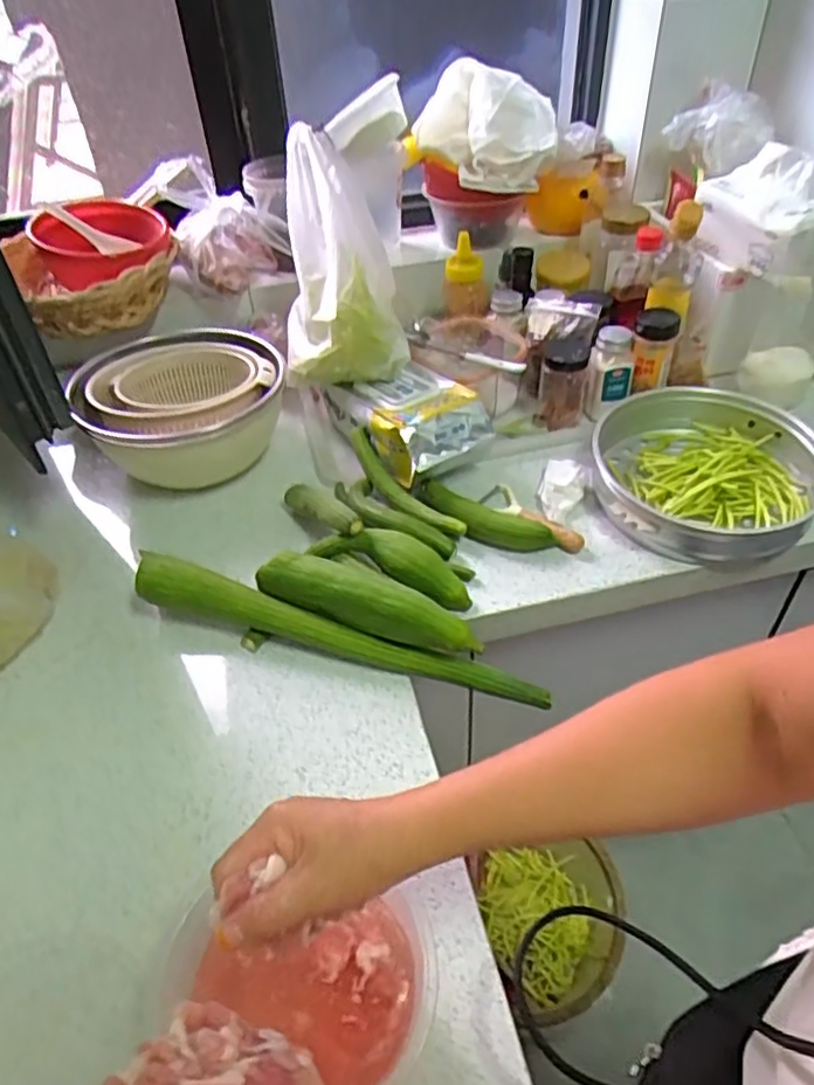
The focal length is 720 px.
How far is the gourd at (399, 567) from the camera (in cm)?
75.5
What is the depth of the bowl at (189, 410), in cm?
89.5
